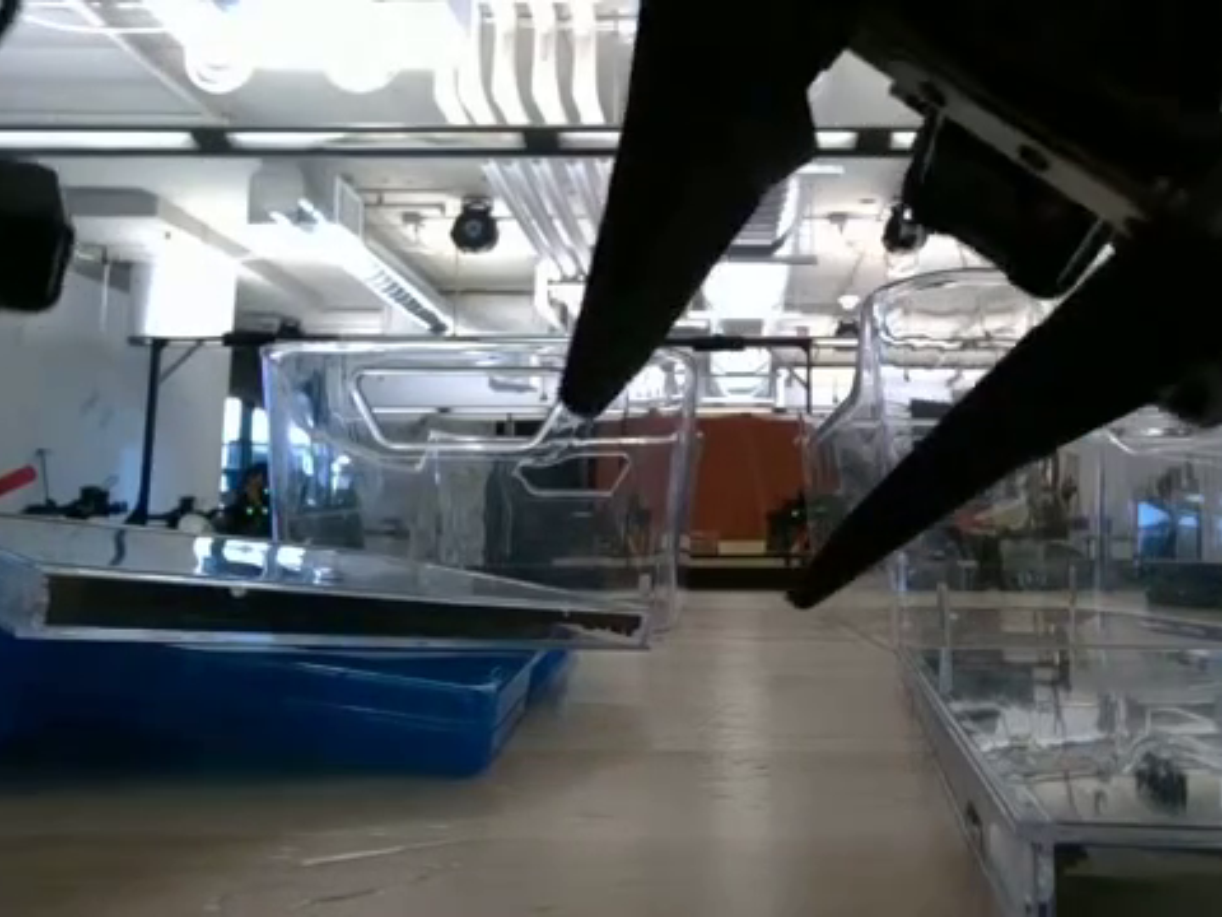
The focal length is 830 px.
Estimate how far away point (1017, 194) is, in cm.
18.5
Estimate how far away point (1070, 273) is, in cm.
19.3
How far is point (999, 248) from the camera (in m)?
0.201
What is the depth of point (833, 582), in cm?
12.2
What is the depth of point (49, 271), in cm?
30.4
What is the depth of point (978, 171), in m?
0.188
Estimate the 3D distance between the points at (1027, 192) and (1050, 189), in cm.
0.6
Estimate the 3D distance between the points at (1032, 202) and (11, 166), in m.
0.338
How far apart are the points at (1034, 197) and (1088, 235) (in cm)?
1.4
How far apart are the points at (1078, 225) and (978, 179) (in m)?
0.025
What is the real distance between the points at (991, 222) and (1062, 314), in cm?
10.2
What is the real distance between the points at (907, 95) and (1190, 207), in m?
0.114
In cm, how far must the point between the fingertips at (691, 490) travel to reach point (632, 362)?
2.6
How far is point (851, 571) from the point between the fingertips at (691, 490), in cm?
3.1
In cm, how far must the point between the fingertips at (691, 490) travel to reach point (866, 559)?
3.2
